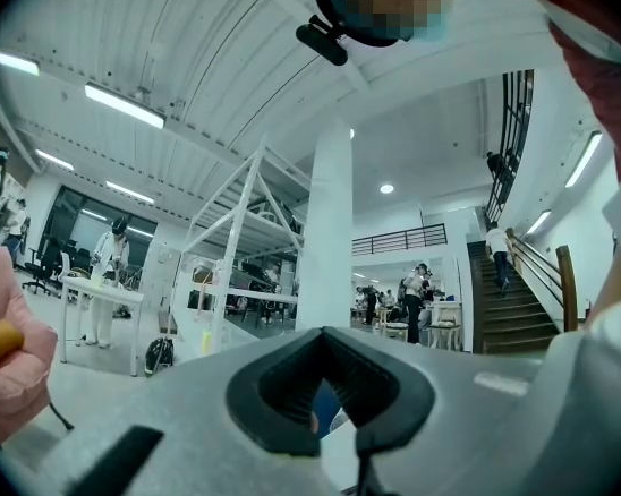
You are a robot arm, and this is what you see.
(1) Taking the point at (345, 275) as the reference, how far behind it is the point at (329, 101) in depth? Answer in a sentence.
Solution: I'd say 0.38 m.
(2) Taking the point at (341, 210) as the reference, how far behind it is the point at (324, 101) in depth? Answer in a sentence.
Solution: I'd say 0.32 m.
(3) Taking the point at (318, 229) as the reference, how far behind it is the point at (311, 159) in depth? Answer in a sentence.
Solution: I'd say 1.33 m.
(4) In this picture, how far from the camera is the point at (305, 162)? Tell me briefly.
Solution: 2.41 m.
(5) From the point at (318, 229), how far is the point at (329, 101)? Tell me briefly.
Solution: approx 1.42 m
